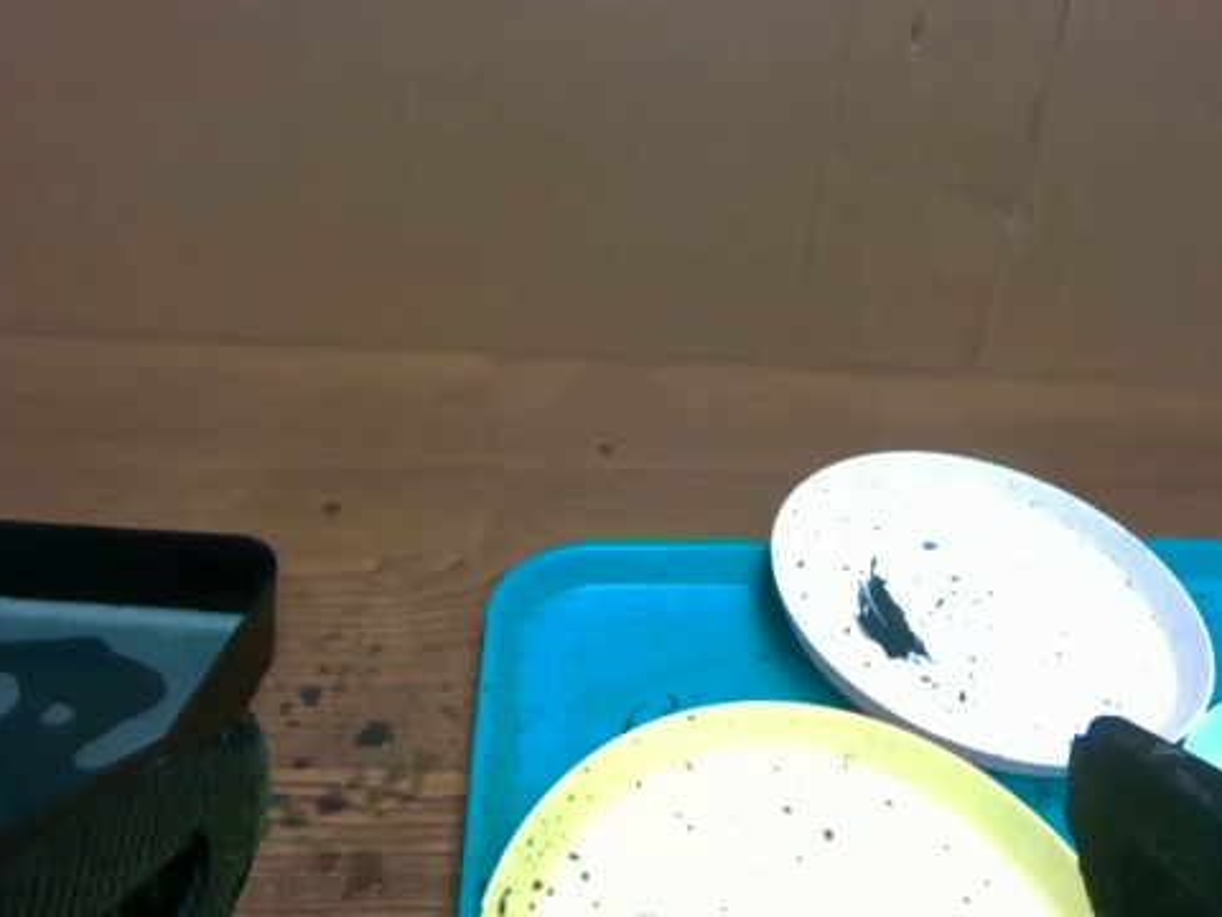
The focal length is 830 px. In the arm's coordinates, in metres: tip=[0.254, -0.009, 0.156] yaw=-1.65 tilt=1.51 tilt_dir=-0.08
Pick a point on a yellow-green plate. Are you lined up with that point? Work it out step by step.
Yellow-green plate: at (798, 818)
Spot straight below the gripper: below the picture
Offset right in the picture ≈ 0.059 m
Offset up in the picture ≈ 0.116 m
Picture right, in the arm's axes = (cos(yaw), sin(yaw)) = (cos(-1.65), sin(-1.65)) = (-0.079, -0.997)
Picture up, in the arm's axes = (-sin(yaw), cos(yaw)) = (0.997, -0.079)
Move = offset right * picture right + offset up * picture up = 0.059 * (-0.079, -0.997) + 0.116 * (0.997, -0.079) = (0.111, -0.068) m
Goal = tip + move = (0.254, -0.009) + (0.111, -0.068) = (0.365, -0.077) m
Length of the move = sqrt(0.111^2 + (-0.068)^2) = 0.130 m
Lined up (within 0.02 m)? 0.130 >= 0.02, so no
